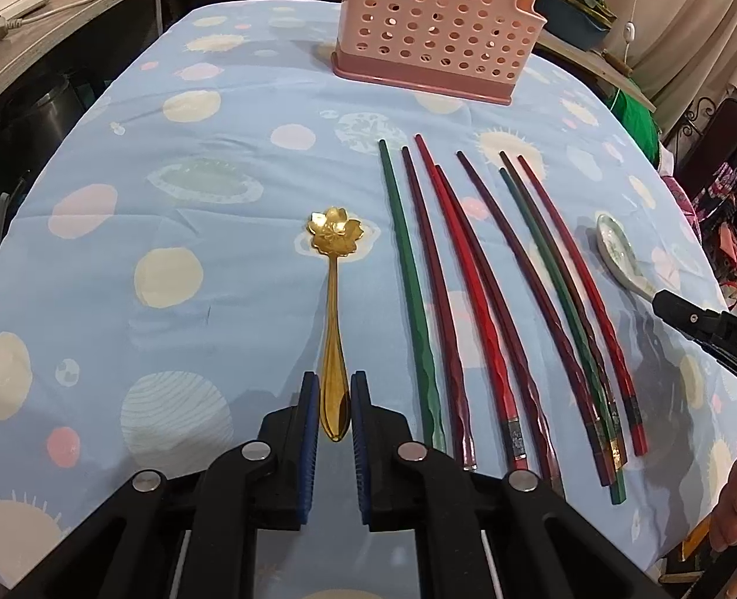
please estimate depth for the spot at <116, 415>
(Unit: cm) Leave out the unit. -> 11.7
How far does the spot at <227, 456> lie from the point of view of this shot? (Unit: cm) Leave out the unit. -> 7.3
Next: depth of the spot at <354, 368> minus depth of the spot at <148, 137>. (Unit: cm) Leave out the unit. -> -4.1
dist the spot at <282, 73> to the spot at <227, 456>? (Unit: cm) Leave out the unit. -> 30.1
